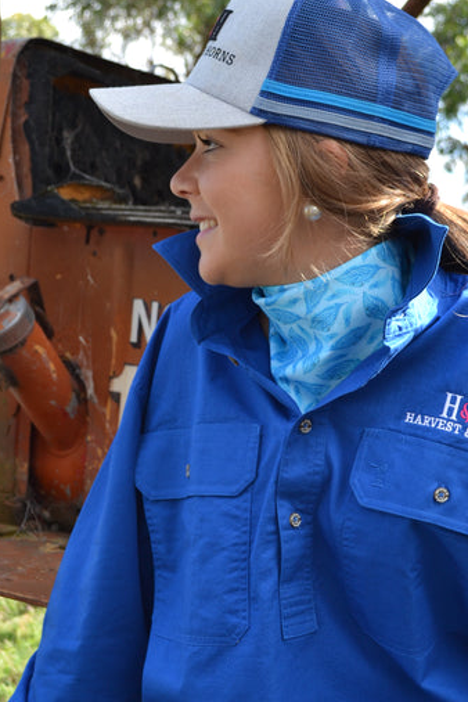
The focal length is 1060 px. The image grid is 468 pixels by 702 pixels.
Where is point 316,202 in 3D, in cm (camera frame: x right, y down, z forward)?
(12, -21, 153)

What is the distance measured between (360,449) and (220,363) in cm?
29

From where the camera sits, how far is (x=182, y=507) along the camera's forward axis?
1.60m

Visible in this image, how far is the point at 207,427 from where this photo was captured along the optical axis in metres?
1.58

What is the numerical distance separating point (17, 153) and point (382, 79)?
7.08ft

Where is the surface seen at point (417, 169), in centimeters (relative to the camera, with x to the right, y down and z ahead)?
(28, -27, 158)

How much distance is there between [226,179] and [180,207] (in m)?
2.06

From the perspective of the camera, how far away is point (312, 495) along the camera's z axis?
1.47 metres

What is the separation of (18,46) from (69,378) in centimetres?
110

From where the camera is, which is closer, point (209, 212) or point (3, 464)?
point (209, 212)

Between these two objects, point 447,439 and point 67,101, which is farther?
point 67,101

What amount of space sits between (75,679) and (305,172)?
0.82 meters

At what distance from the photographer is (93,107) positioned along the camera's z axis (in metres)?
3.65

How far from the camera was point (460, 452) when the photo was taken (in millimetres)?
1436

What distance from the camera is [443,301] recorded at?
5.01 feet

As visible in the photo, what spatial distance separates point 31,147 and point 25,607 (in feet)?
7.60

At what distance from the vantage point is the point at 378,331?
1.55m

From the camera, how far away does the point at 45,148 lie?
347 cm

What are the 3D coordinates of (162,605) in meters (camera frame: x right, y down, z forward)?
(-0.11, 0.38, 1.59)

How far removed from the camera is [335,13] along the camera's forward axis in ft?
4.87
